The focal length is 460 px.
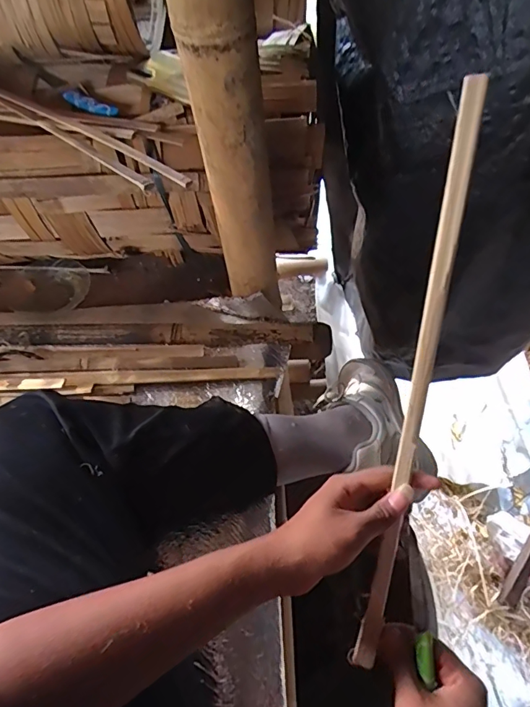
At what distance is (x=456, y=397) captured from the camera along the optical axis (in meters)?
1.325

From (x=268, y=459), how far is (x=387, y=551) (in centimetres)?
25.0

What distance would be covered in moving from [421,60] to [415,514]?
3.032ft

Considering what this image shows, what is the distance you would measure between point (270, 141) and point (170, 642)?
57.5cm

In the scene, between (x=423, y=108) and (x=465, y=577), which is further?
(x=465, y=577)

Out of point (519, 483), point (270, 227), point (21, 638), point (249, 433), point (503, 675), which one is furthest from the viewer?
point (519, 483)

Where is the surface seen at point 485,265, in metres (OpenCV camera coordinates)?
(0.351, -0.140, 0.729)

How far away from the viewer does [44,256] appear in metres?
0.805

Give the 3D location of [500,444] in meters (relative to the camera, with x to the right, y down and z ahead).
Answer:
(0.633, 0.244, 1.229)

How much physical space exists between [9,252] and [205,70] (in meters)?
0.496

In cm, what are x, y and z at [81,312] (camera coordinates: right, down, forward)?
(-33.0, -7.3, 82.1)

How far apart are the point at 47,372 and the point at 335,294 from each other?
950 mm

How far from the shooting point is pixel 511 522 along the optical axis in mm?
1079

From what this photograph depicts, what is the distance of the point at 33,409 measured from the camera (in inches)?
19.92

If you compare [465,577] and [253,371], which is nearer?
[253,371]

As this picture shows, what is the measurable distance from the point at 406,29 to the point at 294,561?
625mm

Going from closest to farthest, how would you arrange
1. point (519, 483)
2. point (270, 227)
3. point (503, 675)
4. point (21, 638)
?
point (21, 638) → point (270, 227) → point (503, 675) → point (519, 483)

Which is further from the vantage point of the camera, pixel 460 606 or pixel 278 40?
pixel 460 606

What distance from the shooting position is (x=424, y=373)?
1.243ft

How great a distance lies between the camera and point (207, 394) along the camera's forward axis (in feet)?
2.287

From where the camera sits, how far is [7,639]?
1.143 feet

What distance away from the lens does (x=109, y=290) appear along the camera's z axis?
2.964 feet

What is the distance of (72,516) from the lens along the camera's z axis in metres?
0.457
